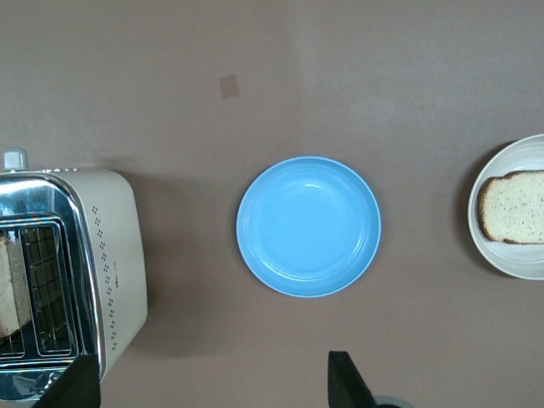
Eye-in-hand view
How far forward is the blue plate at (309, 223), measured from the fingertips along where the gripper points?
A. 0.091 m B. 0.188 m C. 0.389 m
C
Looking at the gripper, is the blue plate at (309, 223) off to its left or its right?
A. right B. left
A
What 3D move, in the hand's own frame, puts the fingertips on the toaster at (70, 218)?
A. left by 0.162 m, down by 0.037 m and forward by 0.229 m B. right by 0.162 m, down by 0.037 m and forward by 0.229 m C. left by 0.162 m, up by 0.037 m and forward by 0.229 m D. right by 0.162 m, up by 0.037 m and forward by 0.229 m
C
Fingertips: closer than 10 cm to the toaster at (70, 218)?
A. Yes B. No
B
